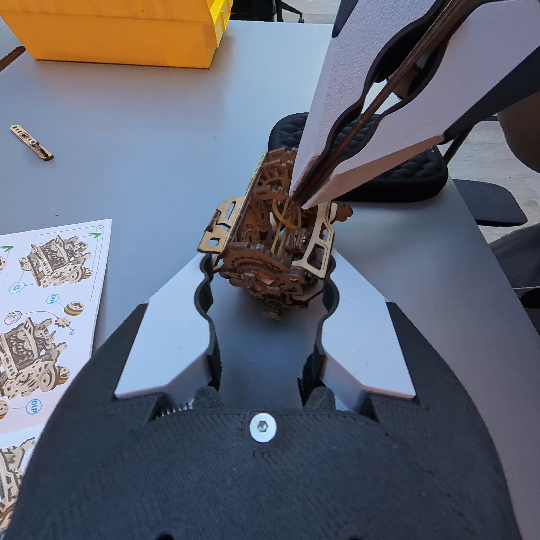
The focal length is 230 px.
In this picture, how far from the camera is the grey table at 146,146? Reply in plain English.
From where the picture was taken, the grey table at 146,146 is about 25.6 centimeters away.

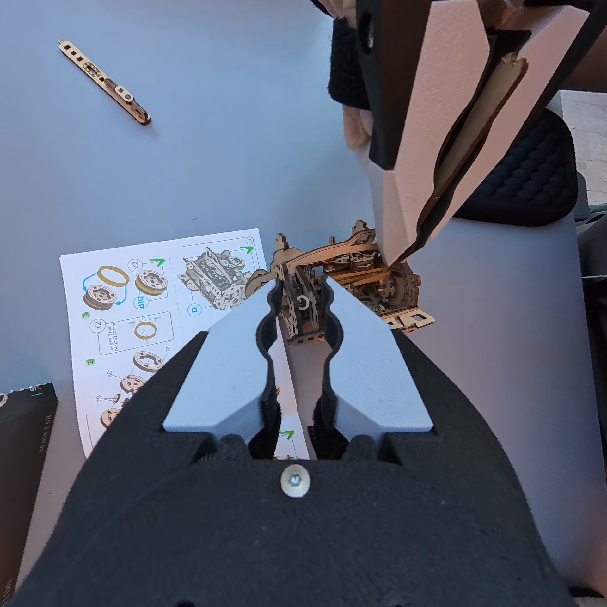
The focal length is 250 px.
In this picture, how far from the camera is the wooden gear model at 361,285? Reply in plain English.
From where the picture was taken, the wooden gear model at 361,285 is about 16.8 centimeters away.

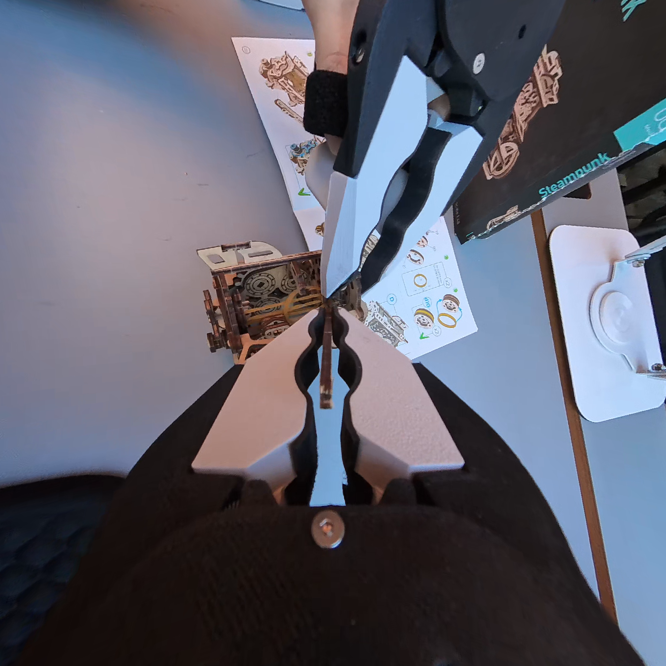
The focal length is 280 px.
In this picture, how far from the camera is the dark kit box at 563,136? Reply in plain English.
From where the picture was taken, the dark kit box at 563,136 is about 18.5 centimeters away.

